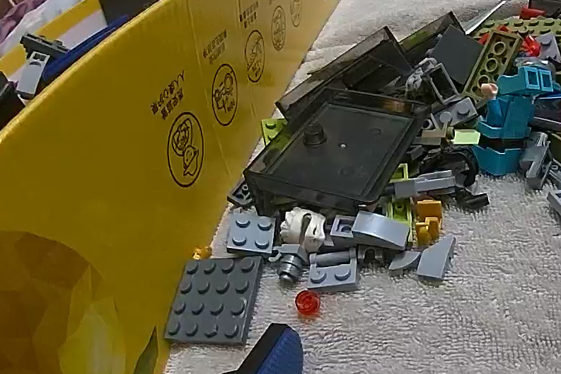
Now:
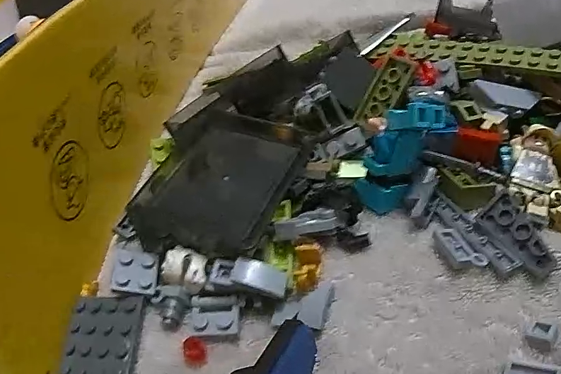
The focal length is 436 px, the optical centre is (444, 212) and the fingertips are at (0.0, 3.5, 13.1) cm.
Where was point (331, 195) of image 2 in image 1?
[447, 159]
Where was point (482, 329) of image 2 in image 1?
out of view
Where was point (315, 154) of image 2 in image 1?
[428, 123]
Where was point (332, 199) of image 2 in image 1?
[449, 162]
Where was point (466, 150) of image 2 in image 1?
out of view
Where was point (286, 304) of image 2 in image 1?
[405, 256]
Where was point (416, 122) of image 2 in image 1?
[527, 84]
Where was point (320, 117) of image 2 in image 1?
[431, 90]
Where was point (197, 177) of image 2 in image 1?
[313, 146]
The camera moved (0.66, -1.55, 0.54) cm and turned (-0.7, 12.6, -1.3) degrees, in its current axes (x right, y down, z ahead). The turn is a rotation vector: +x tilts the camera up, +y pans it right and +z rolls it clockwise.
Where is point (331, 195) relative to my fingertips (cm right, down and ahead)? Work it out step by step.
Match in image 1: (447, 159)
Lens distortion: small
With the camera's turn undone = (447, 159) rotated by (0.7, -12.6, 1.3) degrees = (351, 151)
Shift in y = 151 - 195 = -44 px
Pixels from centre = 151 - 212 = -61 px
Depth = (focal length * move down - pixels from centre * move ahead) / shift = (436 * (-1.55) - (-61) * 0.54) / (-44) = (-675.8 - (-32.94)) / (-44) = -642.86 / (-44) = 14.6 cm
Right of the camera = (x - centre x) * depth / focal length = (331 - 444) * 14.6 / 436 = -3.8 cm
Down from the camera = (y - centre y) * depth / focal length = (195 - 212) * 14.6 / 436 = -0.6 cm
Offset = (right, down, depth) - fingertips = (-3.8, -0.6, 14.6) - (0.0, 3.5, 13.1) = (-3.8, -4.1, 1.5) cm
Between the fingers? no
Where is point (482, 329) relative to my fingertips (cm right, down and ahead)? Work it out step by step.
Match in image 1: out of view, so can't triangulate
Depth by eye ~ 12.4 cm
Right of the camera = (x - centre x) * depth / focal length = (482 - 444) * 12.4 / 436 = 1.1 cm
Down from the camera = (y - centre y) * depth / focal length = (329 - 212) * 12.4 / 436 = 3.3 cm
Offset = (right, down, depth) - fingertips = (1.1, 3.3, 12.4) - (0.0, 3.5, 13.1) = (1.1, -0.2, -0.7) cm
Between the fingers? yes
